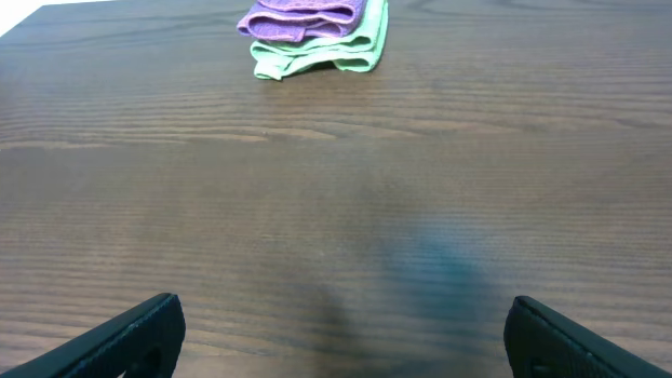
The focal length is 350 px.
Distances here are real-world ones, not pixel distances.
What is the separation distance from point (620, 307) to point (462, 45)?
295 mm

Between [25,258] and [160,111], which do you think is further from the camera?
[160,111]

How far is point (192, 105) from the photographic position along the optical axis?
0.37 meters

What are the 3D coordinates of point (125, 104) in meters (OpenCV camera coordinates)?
(-0.230, -0.093, 0.384)

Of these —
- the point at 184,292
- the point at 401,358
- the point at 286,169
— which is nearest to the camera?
the point at 401,358

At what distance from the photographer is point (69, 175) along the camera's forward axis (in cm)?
32.1

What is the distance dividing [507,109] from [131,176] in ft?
1.12

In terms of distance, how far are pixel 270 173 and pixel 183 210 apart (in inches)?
2.96

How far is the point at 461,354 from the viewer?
0.20 meters

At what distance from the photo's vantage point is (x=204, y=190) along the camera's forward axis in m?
0.29

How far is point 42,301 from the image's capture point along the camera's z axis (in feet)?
0.80

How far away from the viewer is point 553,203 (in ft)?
0.82

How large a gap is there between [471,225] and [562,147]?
0.369ft

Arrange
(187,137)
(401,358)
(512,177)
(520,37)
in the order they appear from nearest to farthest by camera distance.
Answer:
(401,358) → (512,177) → (187,137) → (520,37)

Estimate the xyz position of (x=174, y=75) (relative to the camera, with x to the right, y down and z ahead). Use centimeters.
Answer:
(-18.9, -13.3, 41.0)

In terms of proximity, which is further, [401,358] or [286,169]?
[286,169]

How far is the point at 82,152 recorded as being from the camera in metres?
0.34

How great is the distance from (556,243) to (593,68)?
8.55 inches

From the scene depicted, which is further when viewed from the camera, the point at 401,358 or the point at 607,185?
the point at 607,185

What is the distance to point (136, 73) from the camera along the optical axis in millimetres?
421

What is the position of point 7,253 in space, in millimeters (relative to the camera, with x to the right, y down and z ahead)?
(-255, 50, 273)

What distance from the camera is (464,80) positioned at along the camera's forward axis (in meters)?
0.35

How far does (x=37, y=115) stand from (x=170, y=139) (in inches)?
7.13
